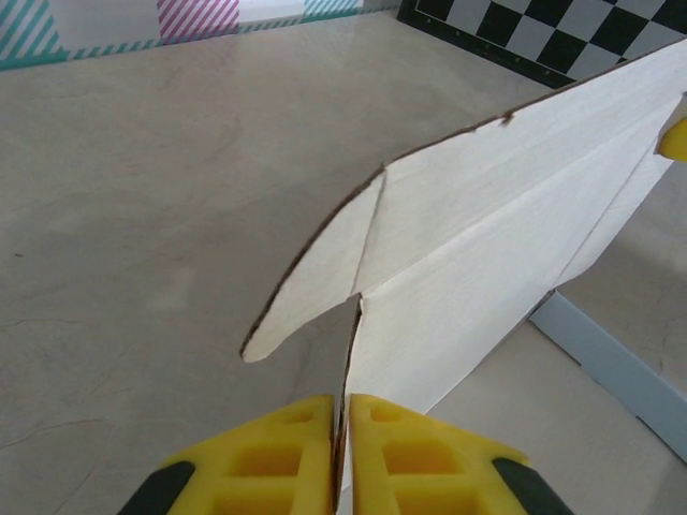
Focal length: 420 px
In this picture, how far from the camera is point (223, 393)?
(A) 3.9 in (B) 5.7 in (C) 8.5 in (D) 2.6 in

(C)

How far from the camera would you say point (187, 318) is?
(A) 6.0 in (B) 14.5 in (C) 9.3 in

(C)

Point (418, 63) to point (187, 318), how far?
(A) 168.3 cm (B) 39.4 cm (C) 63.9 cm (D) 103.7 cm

(B)

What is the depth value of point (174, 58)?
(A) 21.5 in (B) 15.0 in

(B)

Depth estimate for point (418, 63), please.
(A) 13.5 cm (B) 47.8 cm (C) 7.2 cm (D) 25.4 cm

(B)

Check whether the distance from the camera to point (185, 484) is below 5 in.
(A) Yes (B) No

(A)

